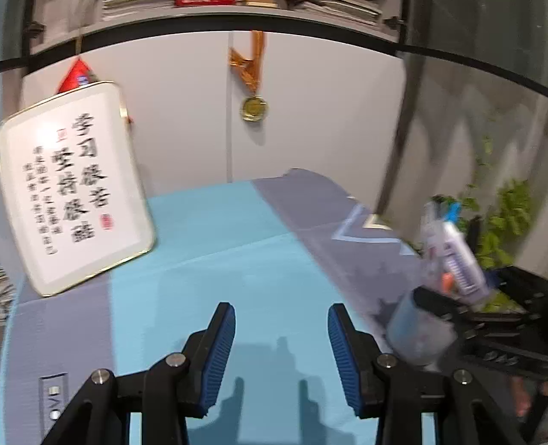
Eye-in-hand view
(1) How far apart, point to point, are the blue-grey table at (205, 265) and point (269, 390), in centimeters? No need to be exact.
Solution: About 17 cm.
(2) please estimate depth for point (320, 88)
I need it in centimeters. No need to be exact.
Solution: 62 cm from the camera.
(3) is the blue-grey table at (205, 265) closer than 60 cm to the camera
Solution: yes
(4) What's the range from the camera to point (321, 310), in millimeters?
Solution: I'd say 261 mm.
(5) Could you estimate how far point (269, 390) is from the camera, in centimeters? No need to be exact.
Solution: Depth: 19 cm.
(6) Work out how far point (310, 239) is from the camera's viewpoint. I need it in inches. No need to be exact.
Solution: Approximately 14 in.
